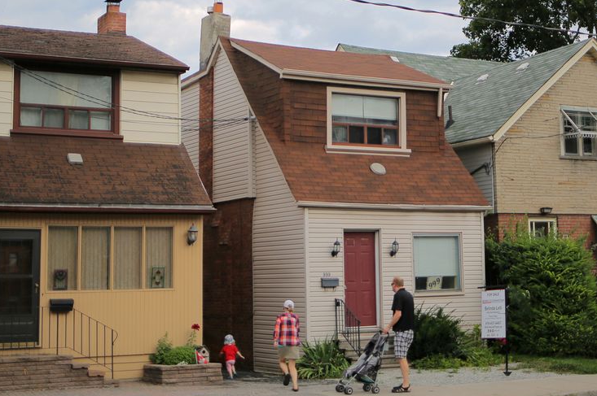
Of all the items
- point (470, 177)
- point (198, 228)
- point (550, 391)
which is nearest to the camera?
point (550, 391)

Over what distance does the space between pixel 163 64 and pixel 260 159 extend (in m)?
3.39

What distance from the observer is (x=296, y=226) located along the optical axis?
64.3ft

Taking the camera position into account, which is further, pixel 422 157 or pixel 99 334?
pixel 422 157

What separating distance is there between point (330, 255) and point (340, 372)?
2.65 metres

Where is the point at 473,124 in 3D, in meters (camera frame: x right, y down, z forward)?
(4.66, -1.97, 24.10)

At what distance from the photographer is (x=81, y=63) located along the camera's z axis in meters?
18.7

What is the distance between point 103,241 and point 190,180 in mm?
2202

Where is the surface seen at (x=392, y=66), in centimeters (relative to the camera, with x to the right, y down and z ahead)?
(240, -338, 2326)

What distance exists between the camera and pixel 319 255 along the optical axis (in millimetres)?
19443

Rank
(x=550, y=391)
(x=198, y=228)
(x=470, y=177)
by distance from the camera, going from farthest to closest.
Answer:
(x=470, y=177) → (x=198, y=228) → (x=550, y=391)

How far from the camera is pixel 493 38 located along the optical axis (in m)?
44.8

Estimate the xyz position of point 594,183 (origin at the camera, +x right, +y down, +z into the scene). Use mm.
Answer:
(7875, -390, 24009)

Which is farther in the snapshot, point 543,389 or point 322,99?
point 322,99

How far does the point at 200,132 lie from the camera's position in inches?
957

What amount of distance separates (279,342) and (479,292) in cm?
711

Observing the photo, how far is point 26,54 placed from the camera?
18.1 metres

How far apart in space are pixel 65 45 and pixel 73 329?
6.31 meters

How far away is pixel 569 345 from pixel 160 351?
28.6 ft

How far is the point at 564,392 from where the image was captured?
15.2m

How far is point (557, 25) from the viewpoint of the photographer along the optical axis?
43841 mm

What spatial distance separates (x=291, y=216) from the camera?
780 inches

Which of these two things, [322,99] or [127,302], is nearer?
[127,302]
